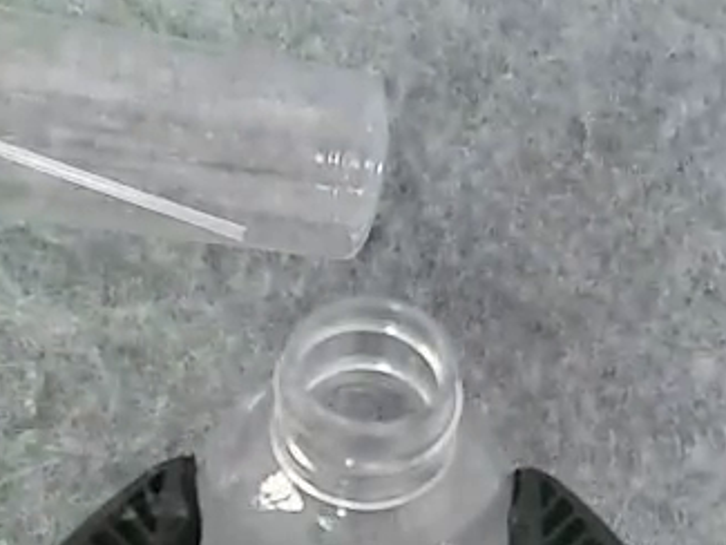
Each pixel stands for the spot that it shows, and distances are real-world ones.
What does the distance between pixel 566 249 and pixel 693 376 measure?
0.169 ft

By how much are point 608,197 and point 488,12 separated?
0.06 m

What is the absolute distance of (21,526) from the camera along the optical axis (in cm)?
22.1

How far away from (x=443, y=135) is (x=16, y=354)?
11.8 centimetres

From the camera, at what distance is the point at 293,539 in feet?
0.43

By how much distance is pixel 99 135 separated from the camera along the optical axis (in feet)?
0.74

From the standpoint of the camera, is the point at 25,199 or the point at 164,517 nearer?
the point at 164,517

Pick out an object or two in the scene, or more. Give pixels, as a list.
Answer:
- uncapped bottle (367, 409)

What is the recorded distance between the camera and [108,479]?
8.94 inches

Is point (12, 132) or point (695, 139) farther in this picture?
point (695, 139)

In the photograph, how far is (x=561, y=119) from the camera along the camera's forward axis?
275 mm

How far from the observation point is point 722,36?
0.29 metres

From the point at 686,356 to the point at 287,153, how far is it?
125mm

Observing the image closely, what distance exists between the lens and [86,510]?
0.738ft

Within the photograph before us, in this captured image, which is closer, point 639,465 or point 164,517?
point 164,517

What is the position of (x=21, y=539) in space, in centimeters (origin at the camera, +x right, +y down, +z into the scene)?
(-7.5, 5.9, 22.0)

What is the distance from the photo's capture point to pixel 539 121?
27.3cm

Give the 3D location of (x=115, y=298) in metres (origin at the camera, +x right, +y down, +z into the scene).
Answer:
(-0.057, 0.006, 0.234)
